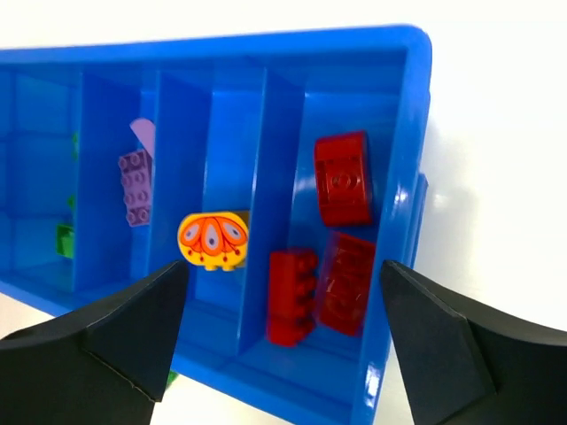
**To reach the blue tray at pixel x=239, y=106, does the red lego at pixel x=341, y=167 need to go left or right, judging by the image?**
Left.

**Suppose the fingers open to 1.7 centimeters. Is the red lego at pixel x=341, y=167 too wide to slip between them? Write 1 for yes and 0 for no.**
1

**Across the image, toward the red lego at pixel x=341, y=167, which way does the purple lego at pixel x=135, y=164 need to go? Left or right?**
Right.

